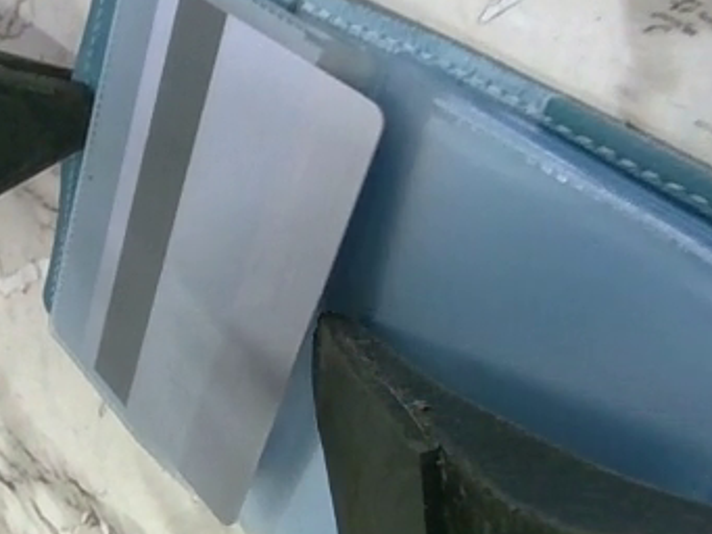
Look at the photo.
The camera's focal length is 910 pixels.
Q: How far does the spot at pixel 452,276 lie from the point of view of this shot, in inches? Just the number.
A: 5.4
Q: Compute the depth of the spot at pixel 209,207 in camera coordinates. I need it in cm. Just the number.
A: 16.2
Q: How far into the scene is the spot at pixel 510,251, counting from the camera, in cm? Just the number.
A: 13.0
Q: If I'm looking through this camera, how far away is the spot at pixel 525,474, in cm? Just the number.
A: 8.5
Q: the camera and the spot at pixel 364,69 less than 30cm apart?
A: yes
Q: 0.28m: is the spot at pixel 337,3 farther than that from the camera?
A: no
